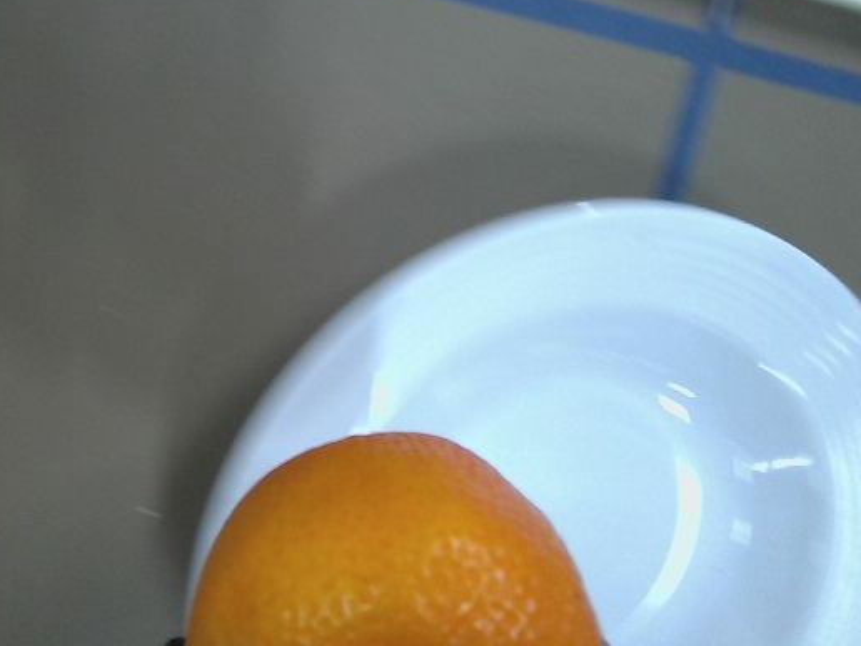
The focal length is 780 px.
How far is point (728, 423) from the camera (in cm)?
24.3
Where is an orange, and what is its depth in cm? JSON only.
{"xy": [387, 538], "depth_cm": 12.6}
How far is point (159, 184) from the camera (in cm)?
22.0
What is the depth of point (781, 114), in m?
0.251
